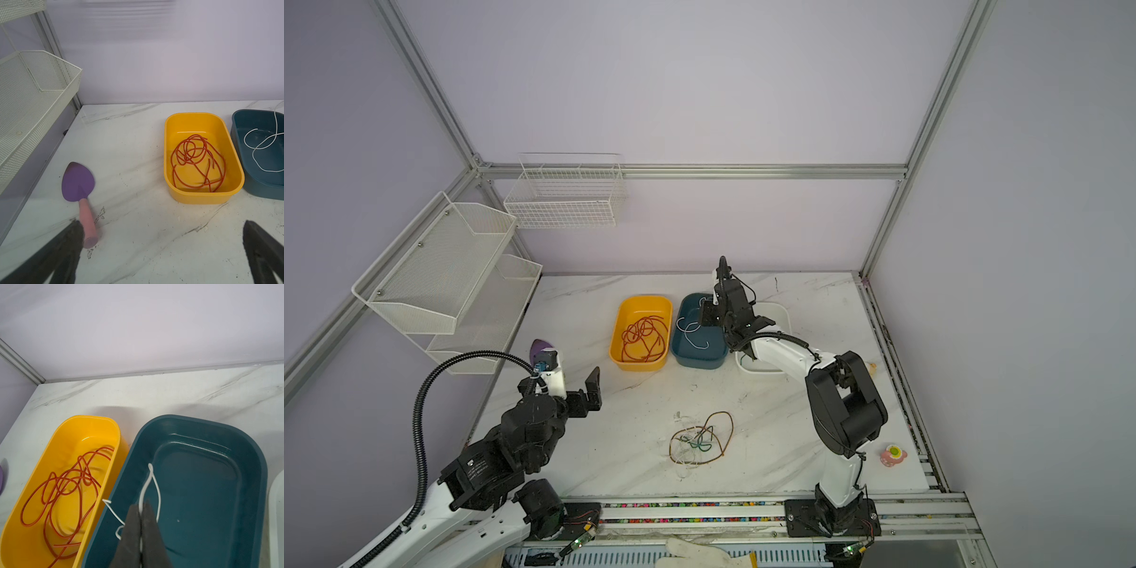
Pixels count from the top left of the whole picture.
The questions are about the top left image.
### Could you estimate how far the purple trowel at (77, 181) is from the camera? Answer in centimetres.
roughly 41.5 centimetres

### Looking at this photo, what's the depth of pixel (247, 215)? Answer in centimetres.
roughly 30.5 centimetres

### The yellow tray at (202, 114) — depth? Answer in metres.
roughly 0.444 metres

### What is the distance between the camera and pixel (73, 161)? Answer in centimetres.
roughly 44.8 centimetres

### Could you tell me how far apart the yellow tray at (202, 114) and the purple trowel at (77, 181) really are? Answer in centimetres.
roughly 36.9 centimetres

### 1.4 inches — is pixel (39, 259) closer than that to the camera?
no

